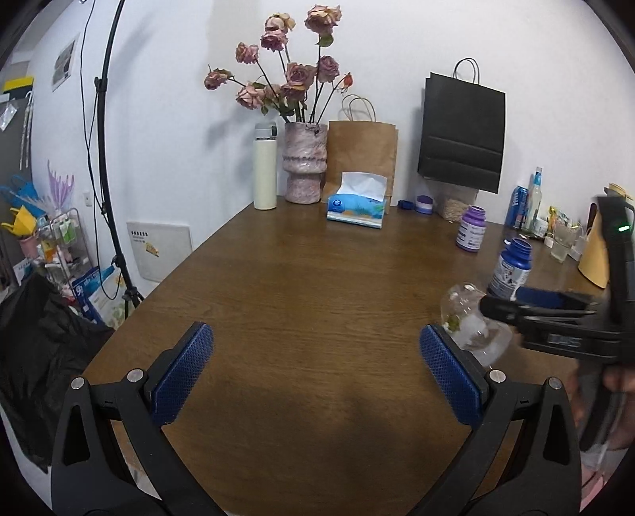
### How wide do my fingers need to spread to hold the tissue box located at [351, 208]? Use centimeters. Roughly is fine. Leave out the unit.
7

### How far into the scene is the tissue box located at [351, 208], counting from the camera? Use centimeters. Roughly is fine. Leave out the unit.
56

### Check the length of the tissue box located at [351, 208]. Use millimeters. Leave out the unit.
133

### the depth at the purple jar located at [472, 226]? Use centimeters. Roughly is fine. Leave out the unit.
46

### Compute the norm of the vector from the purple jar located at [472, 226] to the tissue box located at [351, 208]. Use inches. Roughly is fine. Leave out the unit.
11

